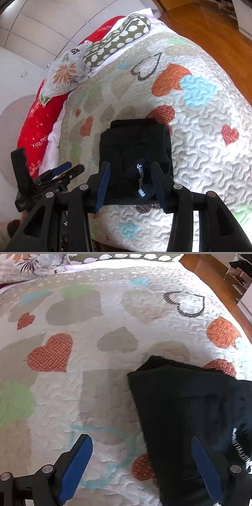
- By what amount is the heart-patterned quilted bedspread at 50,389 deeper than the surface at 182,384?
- 52 mm
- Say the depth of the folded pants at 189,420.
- 165 mm
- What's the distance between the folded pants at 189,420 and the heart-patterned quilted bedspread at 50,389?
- 205 mm
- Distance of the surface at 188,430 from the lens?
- 161 mm
